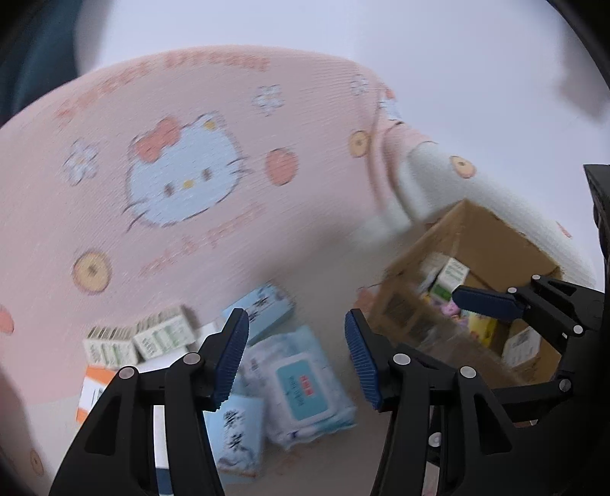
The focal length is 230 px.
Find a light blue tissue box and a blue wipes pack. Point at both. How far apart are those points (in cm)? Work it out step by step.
Light blue tissue box: pixel (263, 305), depth: about 35.6 cm
Blue wipes pack: pixel (305, 385), depth: about 26.2 cm
Difference in the image plane: about 10.7 cm
Depth difference = 35.6 - 26.2 = 9.4 cm
Total distance = sqrt(difference in the image plane^2 + depth difference^2) = sqrt(10.7^2 + 9.4^2) = 14.2 cm
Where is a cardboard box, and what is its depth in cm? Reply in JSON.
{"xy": [480, 232], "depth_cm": 35.1}
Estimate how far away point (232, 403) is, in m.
0.22
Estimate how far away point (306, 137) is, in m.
0.42
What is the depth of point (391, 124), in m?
0.46
